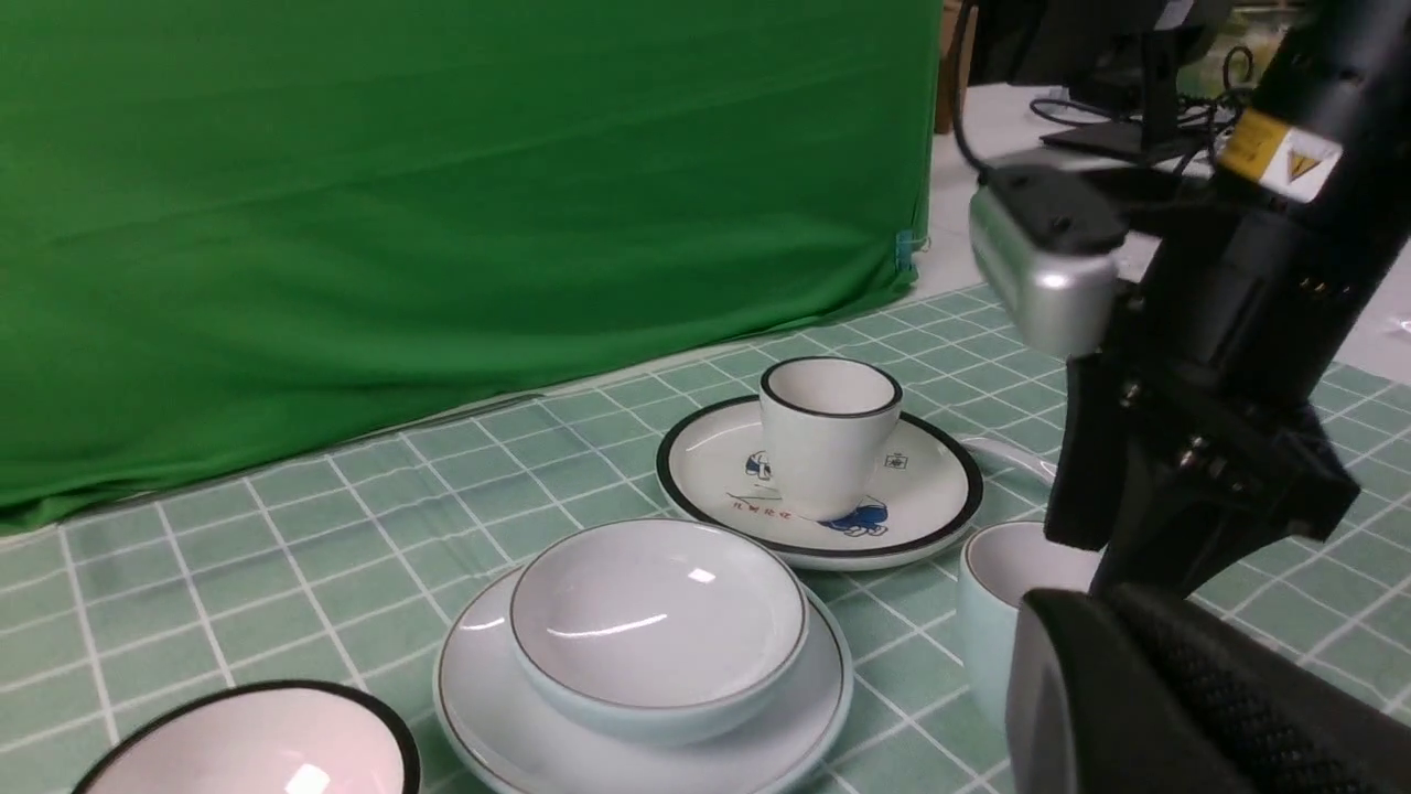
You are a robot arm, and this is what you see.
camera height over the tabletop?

12.7 in.

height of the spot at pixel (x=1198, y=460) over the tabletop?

6.9 in.

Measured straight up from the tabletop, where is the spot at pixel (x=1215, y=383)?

7.7 in.

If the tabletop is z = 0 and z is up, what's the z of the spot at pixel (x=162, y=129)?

7.8 in.

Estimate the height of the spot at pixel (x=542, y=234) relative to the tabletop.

4.3 in.

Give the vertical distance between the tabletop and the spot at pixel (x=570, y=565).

1.9 in.

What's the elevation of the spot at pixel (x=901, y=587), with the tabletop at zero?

0.0 in.

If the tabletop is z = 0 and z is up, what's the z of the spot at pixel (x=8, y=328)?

4.2 in.

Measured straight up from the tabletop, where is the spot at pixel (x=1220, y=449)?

7.1 in.

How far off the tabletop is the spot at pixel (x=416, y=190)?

5.9 in.

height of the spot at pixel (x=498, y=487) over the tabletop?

0.0 in.

